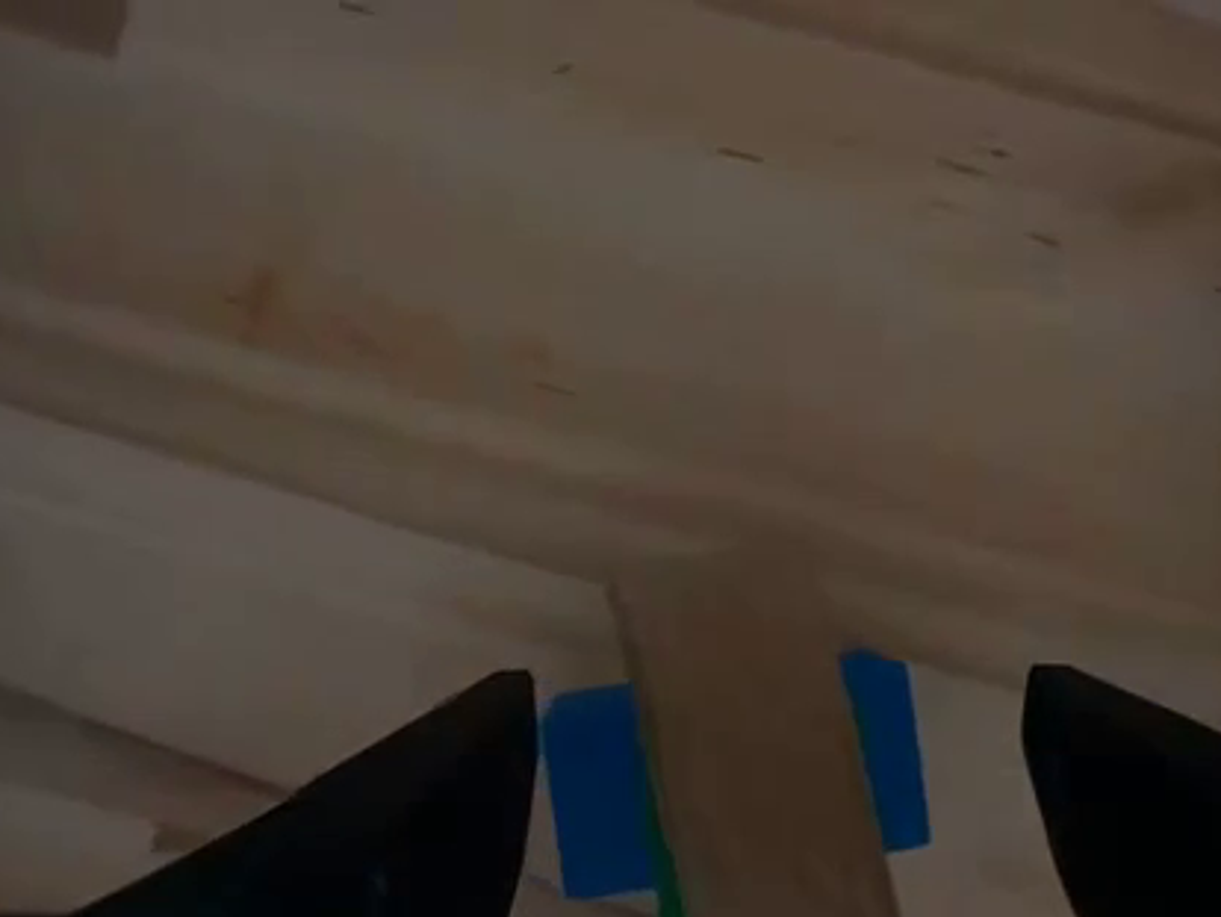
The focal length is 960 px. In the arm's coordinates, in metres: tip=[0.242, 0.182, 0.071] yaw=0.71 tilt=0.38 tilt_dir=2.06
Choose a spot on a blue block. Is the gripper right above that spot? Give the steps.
Blue block: at (591, 723)
Where the gripper would land: (720, 649)
Offset right in the image ~ -0.024 m
Offset up in the image ~ -0.010 m
Image right, in the arm's axes = (cos(yaw), sin(yaw)) = (cos(0.71), sin(0.71)) = (0.758, 0.652)
Image up, in the arm's axes = (-sin(yaw), cos(yaw)) = (-0.652, 0.758)
Move = offset right * image right + offset up * image up = -0.024 * (0.758, 0.652) + (-0.010) * (-0.652, 0.758) = (-0.012, -0.023) m
Target = tip + move = (0.242, 0.182) + (-0.012, -0.023) = (0.230, 0.159) m
Length of the move = sqrt((-0.012)**2 + (-0.023)**2) = 0.026 m
Lined up (within 0.02 m)? 0.026 >= 0.02, so no
